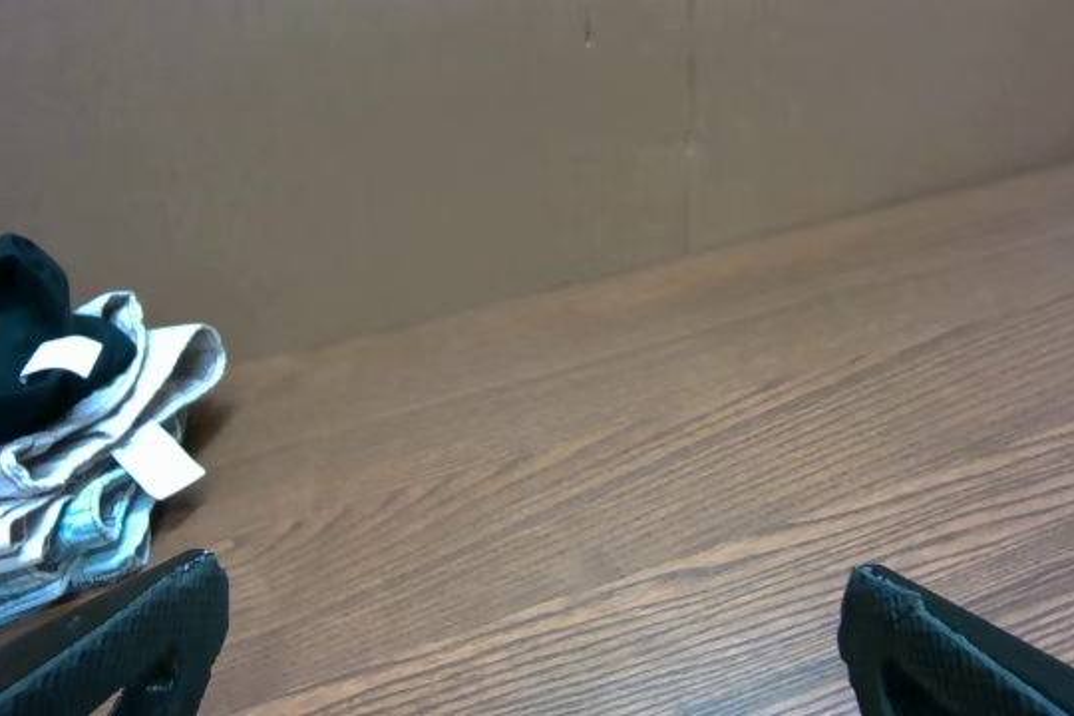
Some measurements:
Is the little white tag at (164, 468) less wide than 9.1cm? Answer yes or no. Yes
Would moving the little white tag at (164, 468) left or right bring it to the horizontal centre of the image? right
